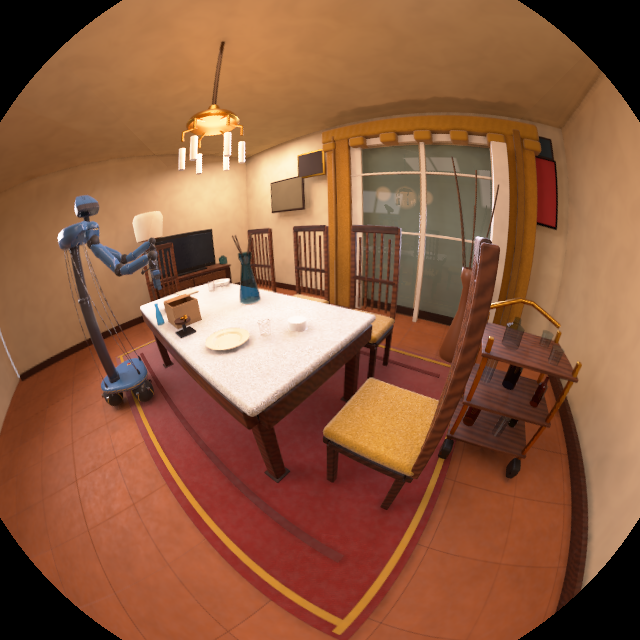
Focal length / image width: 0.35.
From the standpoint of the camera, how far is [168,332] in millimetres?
1300

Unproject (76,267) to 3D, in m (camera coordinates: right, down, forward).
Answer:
(-1.931, -0.416, 1.009)

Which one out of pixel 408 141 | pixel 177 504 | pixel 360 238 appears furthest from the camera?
pixel 408 141

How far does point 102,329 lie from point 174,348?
338.5cm

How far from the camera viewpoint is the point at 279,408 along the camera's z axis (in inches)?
33.38

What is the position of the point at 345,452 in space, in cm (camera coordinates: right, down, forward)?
(11.2, 58.2, 87.6)

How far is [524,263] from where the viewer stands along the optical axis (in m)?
1.855

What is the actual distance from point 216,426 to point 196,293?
4.511 ft

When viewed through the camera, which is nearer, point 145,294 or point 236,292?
point 236,292

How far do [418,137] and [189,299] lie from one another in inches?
122.89

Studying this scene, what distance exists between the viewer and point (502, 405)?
930 mm

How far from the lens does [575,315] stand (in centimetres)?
131.2

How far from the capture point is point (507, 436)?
1.001 metres

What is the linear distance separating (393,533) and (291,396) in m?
0.932

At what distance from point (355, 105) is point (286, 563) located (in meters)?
4.422

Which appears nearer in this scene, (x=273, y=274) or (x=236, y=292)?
(x=236, y=292)

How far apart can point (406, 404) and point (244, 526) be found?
109.1cm

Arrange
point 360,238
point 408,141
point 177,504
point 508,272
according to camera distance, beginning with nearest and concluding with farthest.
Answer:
point 177,504 < point 360,238 < point 508,272 < point 408,141

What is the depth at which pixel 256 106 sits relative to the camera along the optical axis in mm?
1998

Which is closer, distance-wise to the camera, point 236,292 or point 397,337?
point 236,292

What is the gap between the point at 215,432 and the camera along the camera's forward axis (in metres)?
1.409

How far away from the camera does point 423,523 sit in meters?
0.766

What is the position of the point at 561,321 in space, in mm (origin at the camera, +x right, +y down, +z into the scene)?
(2968, 18, 1643)
